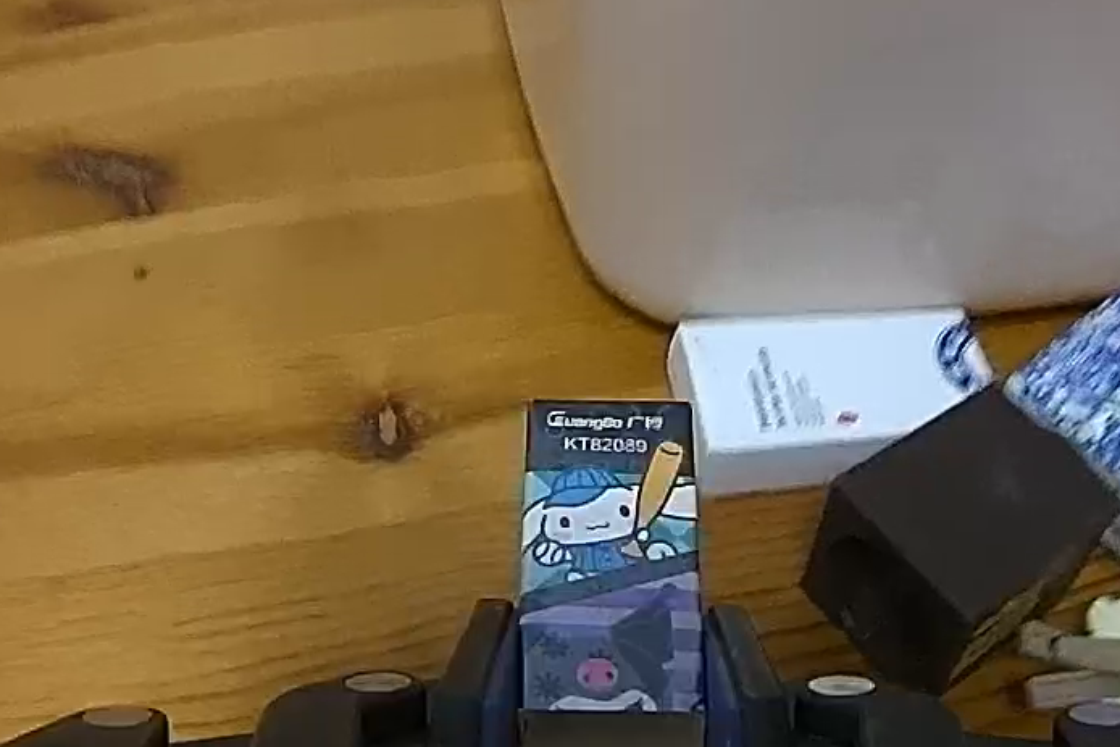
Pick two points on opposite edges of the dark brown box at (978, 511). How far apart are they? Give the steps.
Real size ≈ 4.8 cm
Edges: (841, 631), (1063, 439)
Size in pixels = √((1063 − 841)² + (631 − 439)²) = 294 px
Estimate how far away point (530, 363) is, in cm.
23.9
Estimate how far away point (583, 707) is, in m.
0.13
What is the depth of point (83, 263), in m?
0.25
